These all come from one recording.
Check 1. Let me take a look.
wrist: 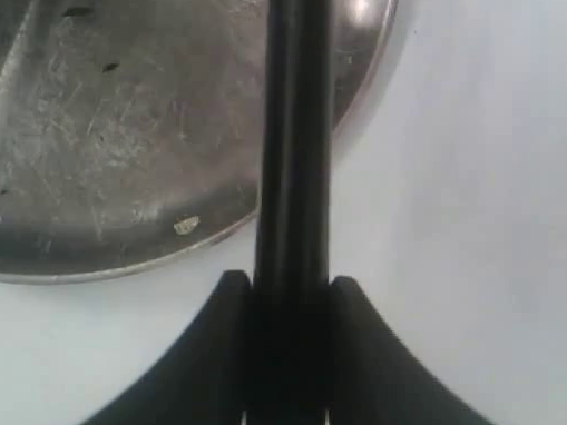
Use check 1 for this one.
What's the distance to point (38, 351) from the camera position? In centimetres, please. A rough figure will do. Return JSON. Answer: {"result_cm": 24}
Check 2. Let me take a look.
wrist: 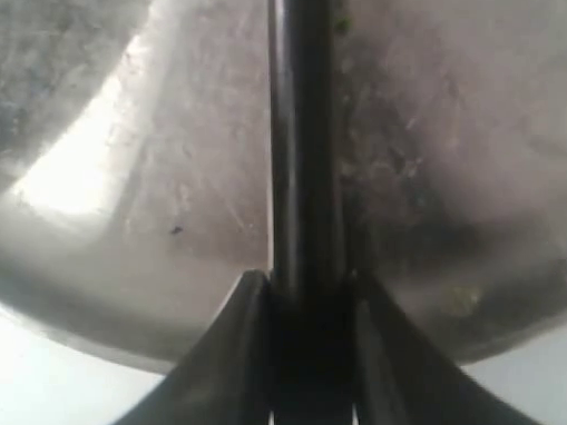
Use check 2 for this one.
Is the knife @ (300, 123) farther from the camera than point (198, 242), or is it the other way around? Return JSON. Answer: {"result": "point (198, 242)"}
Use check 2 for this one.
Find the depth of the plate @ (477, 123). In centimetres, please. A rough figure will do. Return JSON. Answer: {"result_cm": 12}
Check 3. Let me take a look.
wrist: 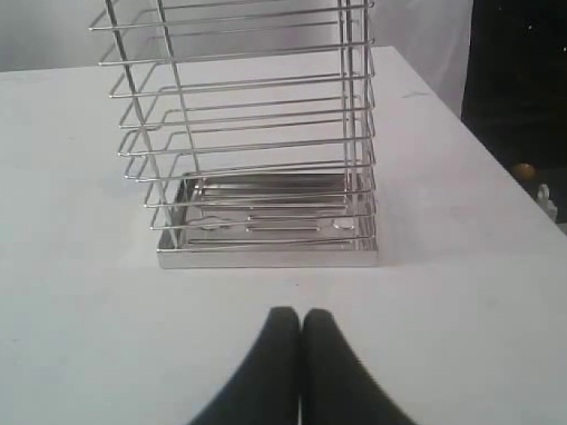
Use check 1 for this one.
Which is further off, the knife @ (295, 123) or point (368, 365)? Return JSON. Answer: {"result": "knife @ (295, 123)"}
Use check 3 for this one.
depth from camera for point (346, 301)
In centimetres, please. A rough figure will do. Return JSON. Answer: {"result_cm": 36}
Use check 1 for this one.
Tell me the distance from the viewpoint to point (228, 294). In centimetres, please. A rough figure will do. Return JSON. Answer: {"result_cm": 11}
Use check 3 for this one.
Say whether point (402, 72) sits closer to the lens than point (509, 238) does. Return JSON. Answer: {"result": false}
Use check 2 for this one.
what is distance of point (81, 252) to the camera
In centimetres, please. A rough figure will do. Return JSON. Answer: {"result_cm": 14}
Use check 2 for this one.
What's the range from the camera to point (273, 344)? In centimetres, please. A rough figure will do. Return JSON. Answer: {"result_cm": 9}
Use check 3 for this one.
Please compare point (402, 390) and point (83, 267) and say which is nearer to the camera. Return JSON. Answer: {"result": "point (402, 390)"}
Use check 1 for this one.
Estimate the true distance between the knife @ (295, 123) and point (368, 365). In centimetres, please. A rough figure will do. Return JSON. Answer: {"result_cm": 5}
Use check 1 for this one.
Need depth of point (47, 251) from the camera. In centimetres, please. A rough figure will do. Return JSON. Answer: {"result_cm": 22}
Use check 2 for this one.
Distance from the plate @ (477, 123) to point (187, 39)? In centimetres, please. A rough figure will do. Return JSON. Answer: {"result_cm": 7}
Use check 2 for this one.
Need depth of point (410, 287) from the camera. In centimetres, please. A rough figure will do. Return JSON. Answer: {"result_cm": 13}
